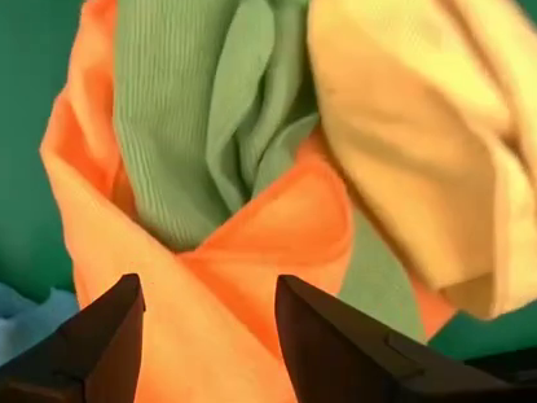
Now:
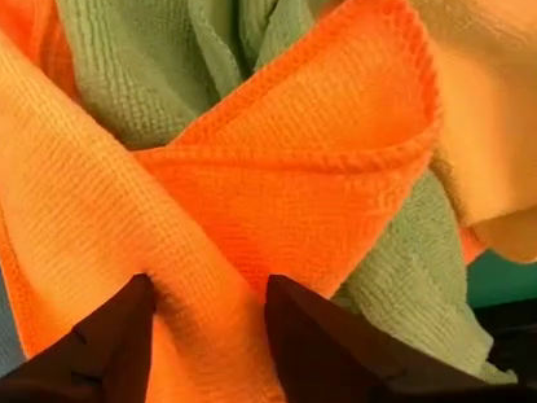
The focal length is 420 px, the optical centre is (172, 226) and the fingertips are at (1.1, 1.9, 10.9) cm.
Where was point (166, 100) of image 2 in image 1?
[195, 219]
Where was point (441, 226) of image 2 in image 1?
[401, 292]
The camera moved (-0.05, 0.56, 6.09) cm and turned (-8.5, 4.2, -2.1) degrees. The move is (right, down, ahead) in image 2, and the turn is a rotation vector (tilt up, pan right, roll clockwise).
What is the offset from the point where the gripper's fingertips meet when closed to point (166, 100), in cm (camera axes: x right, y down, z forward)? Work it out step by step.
In image 1: (195, 219)
Lens distortion: small
With the camera's turn undone = (195, 219) rotated by (8.5, -4.2, 2.1) degrees = (166, 156)
Parallax in y = 156 - 100 = 56 px
Pixels from centre = 156 - 226 = -70 px
Depth = (focal length * move down - pixels from centre * move ahead) / parallax = (420 * 0.56 - (-70) * 6.09) / 56 = (235.2 - (-426.3)) / 56 = 661.5 / 56 = 11.8 cm
Right of the camera = (x - centre x) * depth / focal length = (166 - 172) * 11.8 / 420 = -0.2 cm
Down from the camera = (y - centre y) * depth / focal length = (100 - 226) * 11.8 / 420 = -3.5 cm
Offset = (right, down, depth) - fingertips = (-0.2, -3.5, 11.8) - (1.1, 1.9, 10.9) = (-1.3, -5.4, 0.9) cm
Would closing now pinch that exact spot? no
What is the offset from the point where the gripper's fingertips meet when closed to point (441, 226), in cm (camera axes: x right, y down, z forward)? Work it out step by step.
In image 1: (401, 292)
Lens distortion: small
With the camera's turn undone = (401, 292) rotated by (8.5, -4.2, 2.1) degrees = (359, 235)
Parallax in x = 359 - 441 = -82 px
Pixels from centre = 359 - 172 = 187 px
Depth = (focal length * move right - pixels from centre * move ahead) / parallax = (420 * (-0.05) - 187 * 6.09) / (-82) = (-21 - 1138.83) / (-82) = -1159.83 / (-82) = 14.1 cm
Right of the camera = (x - centre x) * depth / focal length = (441 - 172) * 14.1 / 420 = 9.0 cm
Down from the camera = (y - centre y) * depth / focal length = (226 - 226) * 14.1 / 420 = 0.0 cm
Offset = (right, down, depth) - fingertips = (9.0, 0.0, 14.1) - (1.1, 1.9, 10.9) = (7.9, -1.9, 3.2) cm
Would closing now pinch that exact spot? no
